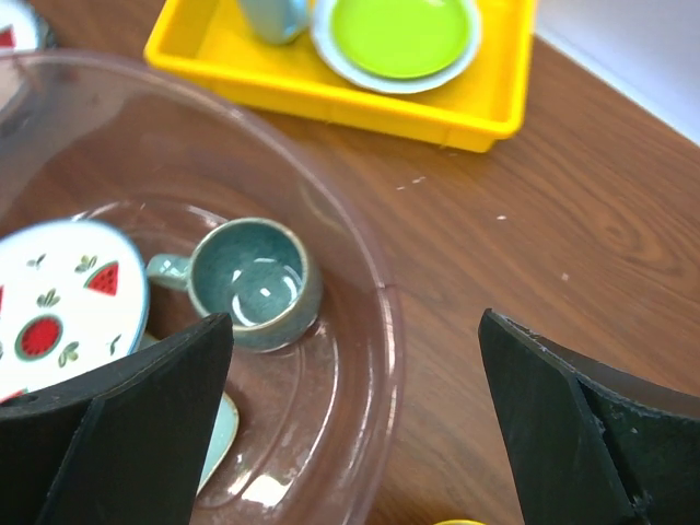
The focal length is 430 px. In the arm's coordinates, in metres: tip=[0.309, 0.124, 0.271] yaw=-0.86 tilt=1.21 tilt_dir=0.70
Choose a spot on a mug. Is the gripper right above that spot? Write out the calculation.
Mug: pixel (252, 270)
Going straight down, the gripper lands at: (348, 381)
Offset right in the picture ≈ -0.090 m
Offset up in the picture ≈ 0.099 m
Picture right, in the arm's axes = (cos(yaw), sin(yaw)) = (cos(-0.86), sin(-0.86)) = (0.652, -0.758)
Picture up, in the arm's axes = (-sin(yaw), cos(yaw)) = (0.758, 0.652)
Move = offset right * picture right + offset up * picture up = -0.090 * (0.652, -0.758) + 0.099 * (0.758, 0.652) = (0.016, 0.133) m
Goal = tip + move = (0.309, 0.124) + (0.016, 0.133) = (0.325, 0.257) m
Distance to move = sqrt(0.016^2 + 0.133^2) = 0.134 m
Lined up (within 0.02 m)? 0.134 >= 0.02, so no
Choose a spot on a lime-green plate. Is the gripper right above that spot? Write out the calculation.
Lime-green plate: pixel (397, 38)
Going straight down, the gripper lands at: (348, 381)
Offset right in the picture ≈ 0.050 m
Offset up in the picture ≈ 0.352 m
Picture right, in the arm's axes = (cos(yaw), sin(yaw)) = (cos(-0.86), sin(-0.86)) = (0.652, -0.758)
Picture up, in the arm's axes = (-sin(yaw), cos(yaw)) = (0.758, 0.652)
Move = offset right * picture right + offset up * picture up = 0.050 * (0.652, -0.758) + 0.352 * (0.758, 0.652) = (0.299, 0.192) m
Goal = tip + move = (0.309, 0.124) + (0.299, 0.192) = (0.608, 0.316) m
Distance to move = sqrt(0.299^2 + 0.192^2) = 0.355 m
Lined up (within 0.02 m)? 0.355 >= 0.02, so no
